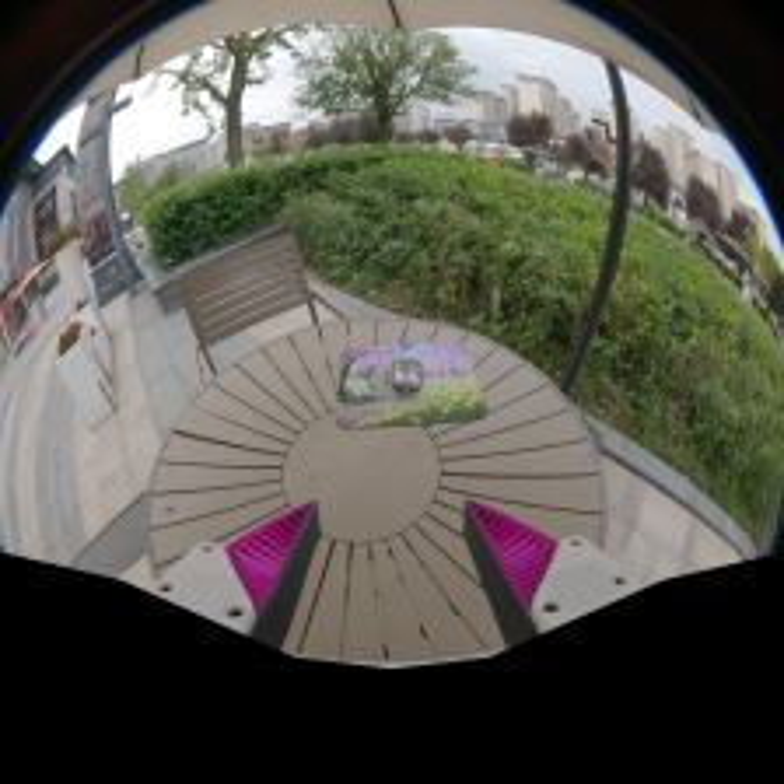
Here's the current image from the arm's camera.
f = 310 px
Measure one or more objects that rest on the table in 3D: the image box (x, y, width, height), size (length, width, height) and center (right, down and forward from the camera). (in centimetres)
1. colorful floral mouse pad: [336, 343, 150, 84]; [27.0, 20.5, 2.9]; [3.4, -3.1, 58.7] cm

